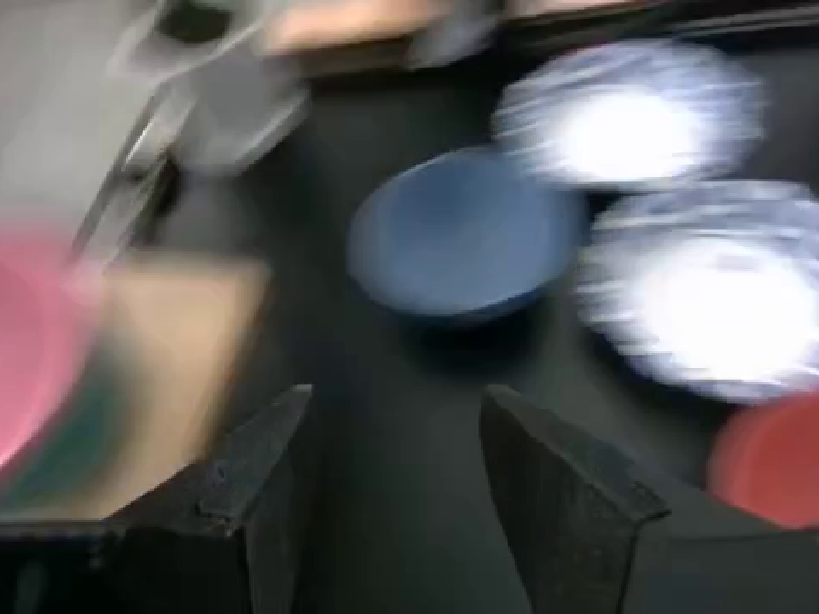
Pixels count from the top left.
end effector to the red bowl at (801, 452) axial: 7.2 inches.
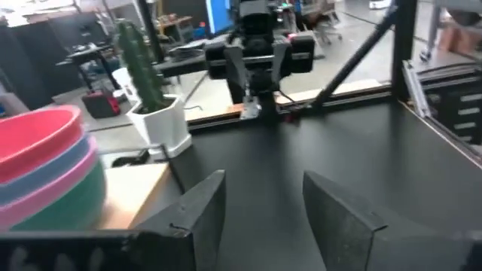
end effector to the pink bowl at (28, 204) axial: 2.8 inches.
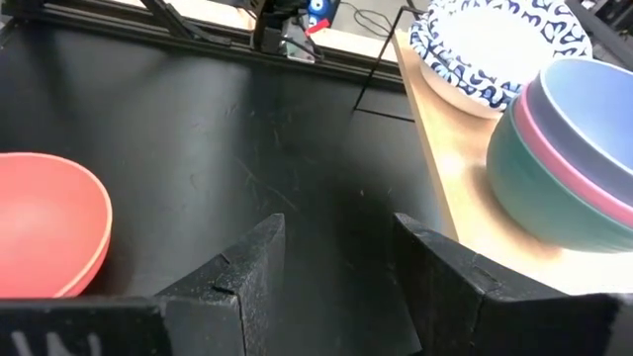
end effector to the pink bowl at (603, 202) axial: 2.7 inches.
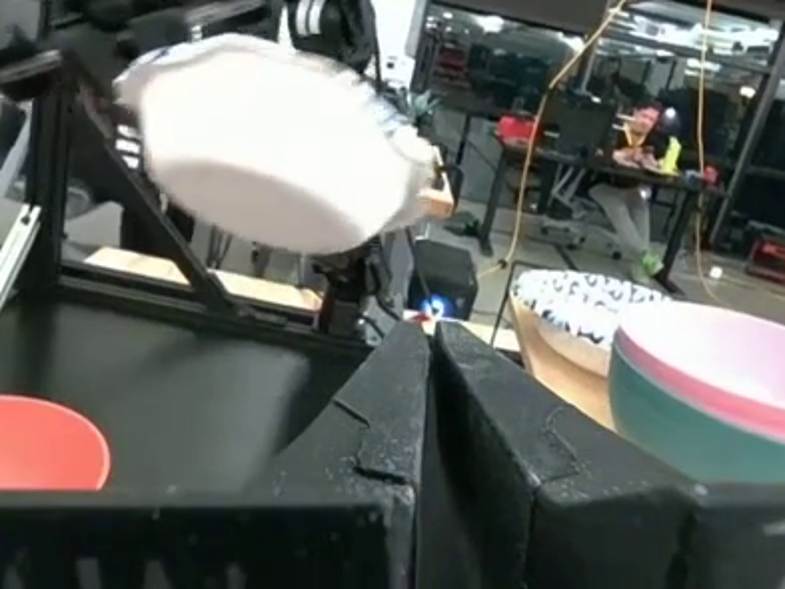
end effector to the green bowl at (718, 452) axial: 6.5 inches.
